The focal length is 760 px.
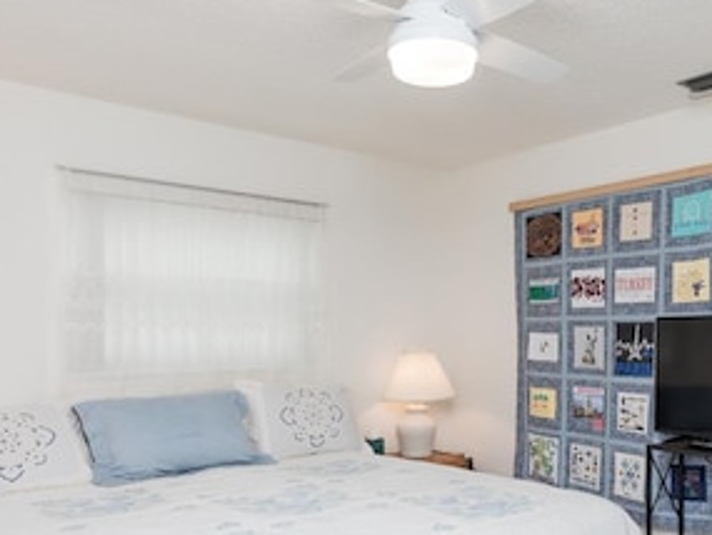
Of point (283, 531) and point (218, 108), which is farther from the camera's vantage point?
point (218, 108)

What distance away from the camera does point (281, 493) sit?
9.66ft

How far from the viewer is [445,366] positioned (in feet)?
16.1

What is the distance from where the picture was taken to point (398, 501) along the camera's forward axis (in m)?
2.74

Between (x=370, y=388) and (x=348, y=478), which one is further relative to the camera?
(x=370, y=388)

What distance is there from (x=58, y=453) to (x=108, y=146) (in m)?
1.49

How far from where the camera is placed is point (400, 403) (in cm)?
472

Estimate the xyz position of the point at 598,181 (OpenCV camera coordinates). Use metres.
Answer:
(1.33, -0.46, 4.06)

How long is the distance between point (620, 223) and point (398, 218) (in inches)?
60.1

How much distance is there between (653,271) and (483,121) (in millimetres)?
1169

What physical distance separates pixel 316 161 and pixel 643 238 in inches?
76.2

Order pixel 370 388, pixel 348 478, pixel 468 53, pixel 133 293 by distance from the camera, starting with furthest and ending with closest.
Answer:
pixel 370 388 → pixel 133 293 → pixel 348 478 → pixel 468 53

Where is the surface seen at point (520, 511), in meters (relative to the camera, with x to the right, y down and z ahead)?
(0.58, 0.86, 2.54)

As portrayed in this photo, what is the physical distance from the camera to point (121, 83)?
12.0ft

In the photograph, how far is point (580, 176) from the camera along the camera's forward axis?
416 cm

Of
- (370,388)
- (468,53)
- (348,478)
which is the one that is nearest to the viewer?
(468,53)

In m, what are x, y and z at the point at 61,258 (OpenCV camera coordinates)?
(-1.33, -0.02, 3.76)

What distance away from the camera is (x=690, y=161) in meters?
3.59

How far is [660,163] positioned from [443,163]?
1.56m

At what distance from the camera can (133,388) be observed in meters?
3.87

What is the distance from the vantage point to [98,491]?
3.13 m

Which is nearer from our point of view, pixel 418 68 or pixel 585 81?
pixel 418 68

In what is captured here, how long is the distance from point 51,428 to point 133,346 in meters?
0.64
